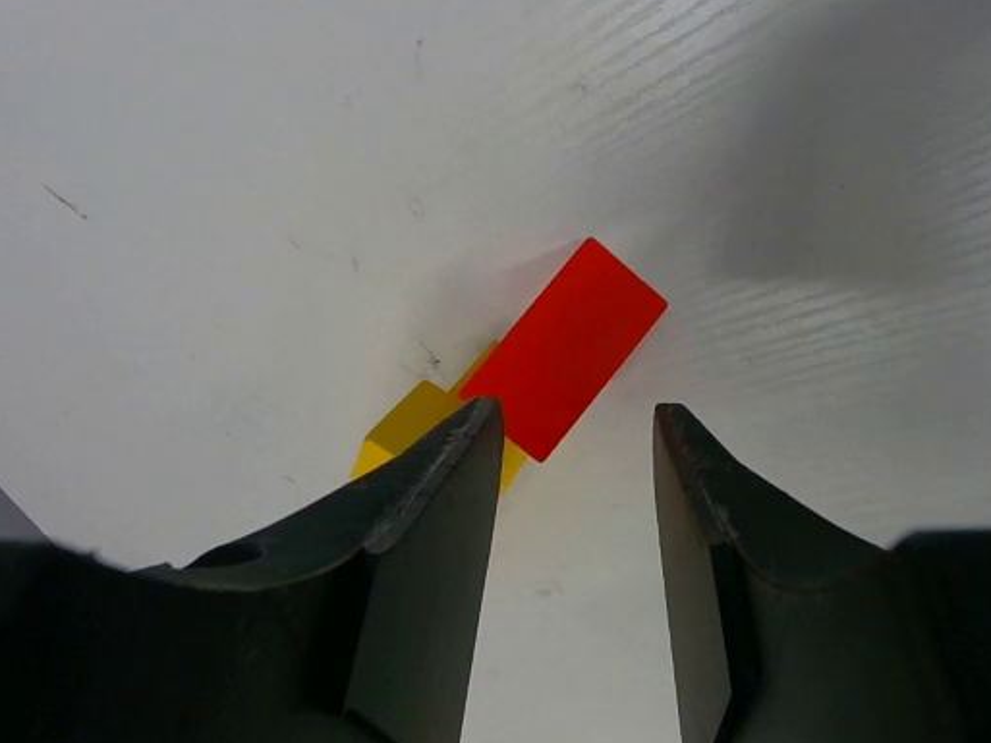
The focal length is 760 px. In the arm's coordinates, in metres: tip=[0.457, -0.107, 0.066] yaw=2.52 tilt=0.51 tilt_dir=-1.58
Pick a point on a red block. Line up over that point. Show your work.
Red block: pixel (565, 348)
Spot straight below the gripper: (606, 371)
Error right in the image ≈ -0.009 m
Error up in the image ≈ 0.004 m
Image right, in the arm's axes = (cos(yaw), sin(yaw)) = (cos(2.52), sin(2.52)) = (-0.813, 0.582)
Image up, in the arm's axes = (-sin(yaw), cos(yaw)) = (-0.582, -0.813)
Move = error right × image right + error up × image up = -0.009 × (-0.813, 0.582) + 0.004 × (-0.582, -0.813) = (0.005, -0.008) m
New position = tip + move = (0.457, -0.107) + (0.005, -0.008) = (0.462, -0.115) m
Length of the move = √(0.005² + (-0.008)²) = 0.009 m
Lined up to begin with (within 0.02 m)? 0.009 < 0.02, so yes
